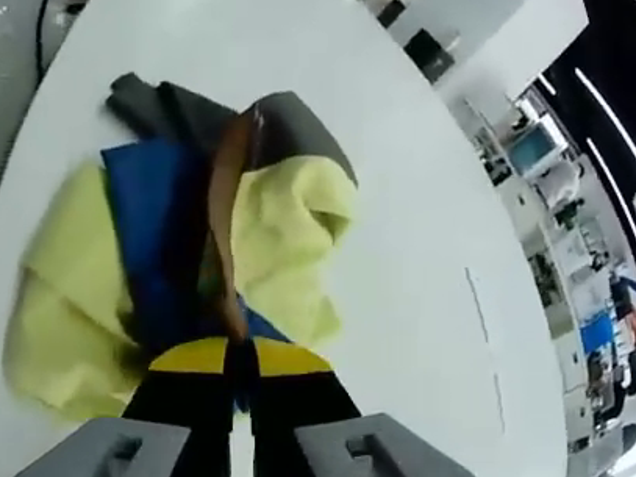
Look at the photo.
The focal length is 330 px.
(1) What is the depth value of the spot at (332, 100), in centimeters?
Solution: By my estimate, the spot at (332, 100) is 46.7cm from the camera.
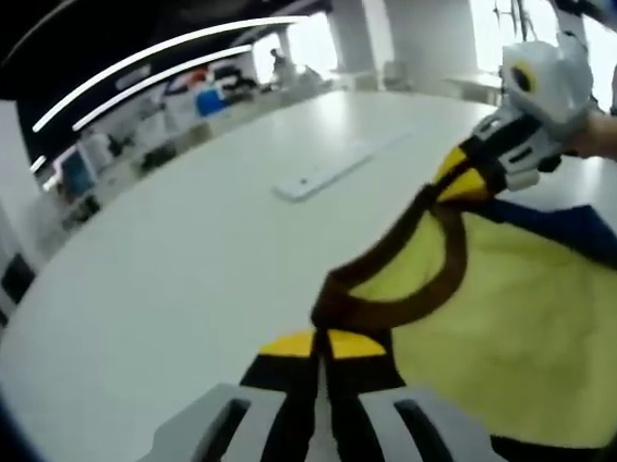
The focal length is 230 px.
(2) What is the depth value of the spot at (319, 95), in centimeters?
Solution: By my estimate, the spot at (319, 95) is 185.7cm from the camera.
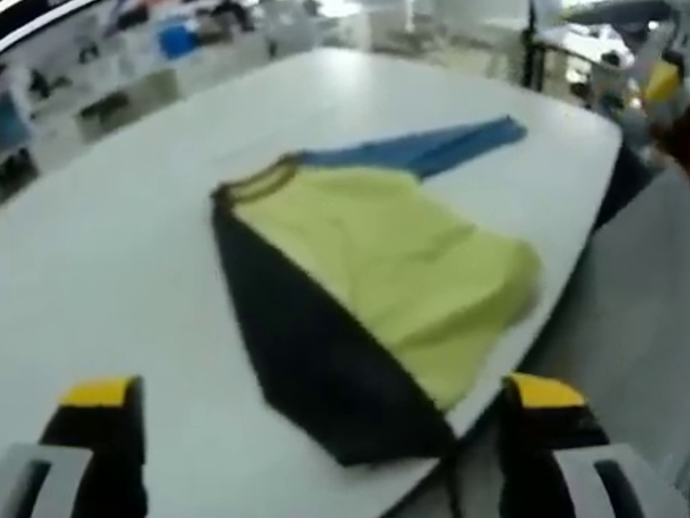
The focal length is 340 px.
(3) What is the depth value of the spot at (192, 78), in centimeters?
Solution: By my estimate, the spot at (192, 78) is 196.2cm from the camera.
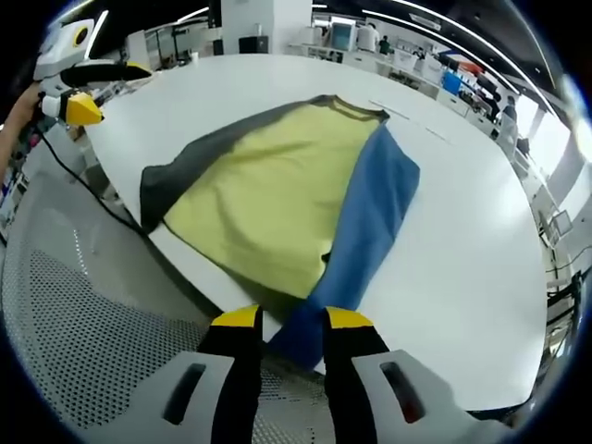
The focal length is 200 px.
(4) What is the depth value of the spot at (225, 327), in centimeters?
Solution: By my estimate, the spot at (225, 327) is 8.2cm from the camera.
